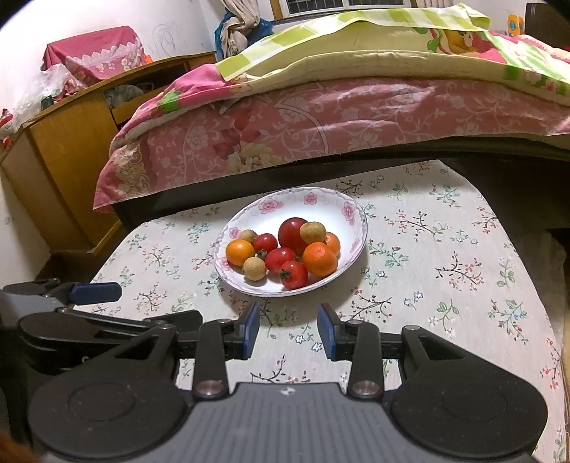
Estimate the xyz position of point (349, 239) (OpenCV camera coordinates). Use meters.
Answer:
(0.070, -0.010, 0.298)

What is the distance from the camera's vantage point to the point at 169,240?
41.8cm

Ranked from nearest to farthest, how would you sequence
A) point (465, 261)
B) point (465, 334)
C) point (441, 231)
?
point (465, 334) → point (465, 261) → point (441, 231)

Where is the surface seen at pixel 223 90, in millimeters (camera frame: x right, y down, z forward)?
(-92, -225, 322)

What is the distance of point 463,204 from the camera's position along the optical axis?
1.001 feet

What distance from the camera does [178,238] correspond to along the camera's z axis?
0.416 meters

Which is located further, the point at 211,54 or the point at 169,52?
the point at 169,52

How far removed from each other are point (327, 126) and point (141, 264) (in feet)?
1.170

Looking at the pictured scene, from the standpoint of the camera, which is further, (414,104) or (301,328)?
(414,104)

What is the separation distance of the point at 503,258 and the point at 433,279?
9.8 centimetres

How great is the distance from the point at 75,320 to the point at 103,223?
0.871m

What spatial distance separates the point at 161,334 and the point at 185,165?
0.412 metres

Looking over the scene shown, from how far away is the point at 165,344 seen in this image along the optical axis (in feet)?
0.244

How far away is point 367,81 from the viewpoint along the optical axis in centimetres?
31.1

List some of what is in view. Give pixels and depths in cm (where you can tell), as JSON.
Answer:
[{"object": "tomato", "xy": [293, 232], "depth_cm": 29.4}, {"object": "wooden cabinet", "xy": [68, 150]}, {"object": "longan", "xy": [254, 268], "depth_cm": 28.2}]

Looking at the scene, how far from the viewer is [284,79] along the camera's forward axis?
320 millimetres

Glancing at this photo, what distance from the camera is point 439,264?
25.5 cm

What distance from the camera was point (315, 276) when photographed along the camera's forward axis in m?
0.270
